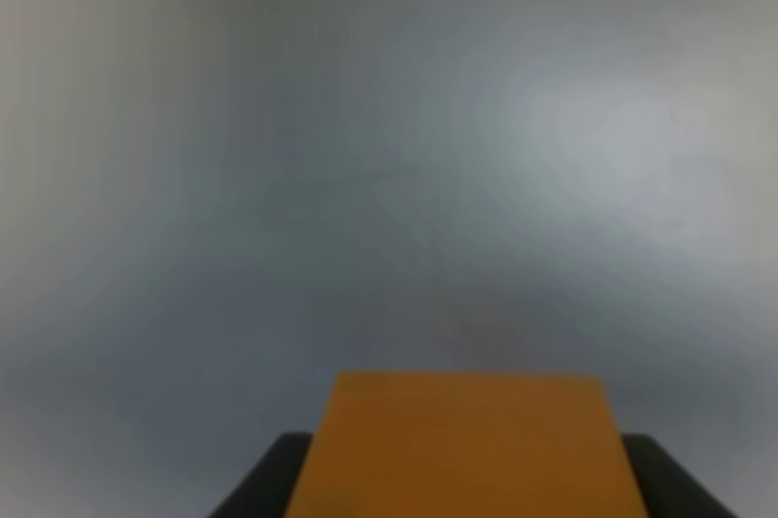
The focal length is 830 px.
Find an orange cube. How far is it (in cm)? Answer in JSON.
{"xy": [442, 477], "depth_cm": 10.0}
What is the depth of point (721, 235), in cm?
15.3
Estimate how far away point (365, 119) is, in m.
0.149
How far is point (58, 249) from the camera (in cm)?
15.6
